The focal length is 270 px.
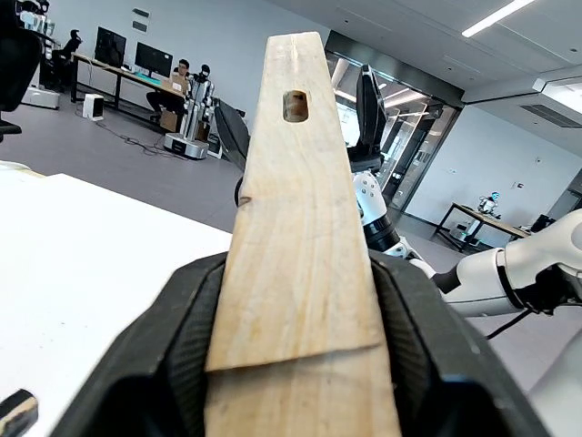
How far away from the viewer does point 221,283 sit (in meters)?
0.073

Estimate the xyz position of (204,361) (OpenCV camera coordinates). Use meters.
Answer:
(-0.021, 0.028, 0.063)

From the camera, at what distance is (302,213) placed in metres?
0.086

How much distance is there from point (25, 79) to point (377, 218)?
1.504 m

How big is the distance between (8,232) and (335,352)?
553mm

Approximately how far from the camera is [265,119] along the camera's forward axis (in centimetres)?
11.0

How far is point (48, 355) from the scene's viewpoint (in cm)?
27.6

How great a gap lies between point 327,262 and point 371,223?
293 mm

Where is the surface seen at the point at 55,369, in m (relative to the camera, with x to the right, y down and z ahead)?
(-0.237, 0.129, 0.268)

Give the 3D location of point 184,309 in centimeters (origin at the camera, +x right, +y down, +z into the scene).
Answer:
(-2.5, 1.6, 6.0)

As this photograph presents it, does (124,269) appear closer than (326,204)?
No

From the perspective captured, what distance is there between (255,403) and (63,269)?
0.451m

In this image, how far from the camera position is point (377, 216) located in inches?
13.95

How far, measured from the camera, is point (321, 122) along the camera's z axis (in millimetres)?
108

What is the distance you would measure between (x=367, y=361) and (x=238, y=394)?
1.17 inches

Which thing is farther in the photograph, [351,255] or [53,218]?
[53,218]

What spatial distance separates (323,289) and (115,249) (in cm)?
49.8

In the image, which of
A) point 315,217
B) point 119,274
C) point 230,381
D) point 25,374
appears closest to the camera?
point 230,381

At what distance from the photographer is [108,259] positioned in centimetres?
43.5

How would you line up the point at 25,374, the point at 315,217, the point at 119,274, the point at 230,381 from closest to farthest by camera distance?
the point at 230,381, the point at 315,217, the point at 25,374, the point at 119,274

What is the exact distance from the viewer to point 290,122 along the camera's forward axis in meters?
0.109

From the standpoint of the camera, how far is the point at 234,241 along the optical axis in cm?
8.0
